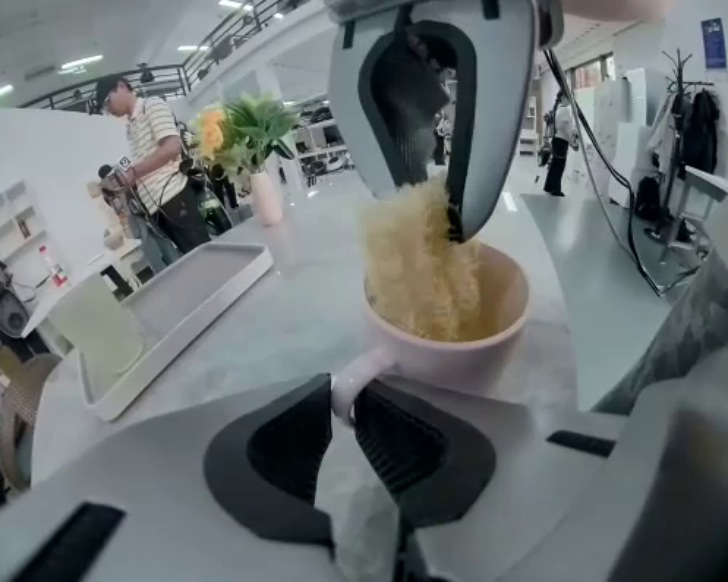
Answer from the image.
deeper of the surface at <418, 153> and the surface at <270, 269> ... The surface at <270, 269>
nearer to lens (the surface at <432, 69> / the surface at <325, 241>) ... The surface at <432, 69>
camera-to-surface at <337, 449> distance ... 12.8cm
depth at the cup handle at <349, 383> ... 10.5cm
the surface at <544, 317> depth (from camera) ... 18.0cm
the surface at <322, 159> camera distance ... 312.2cm
estimated 3D distance, the surface at <337, 449> to the cup handle at <349, 383> ... 6.3cm
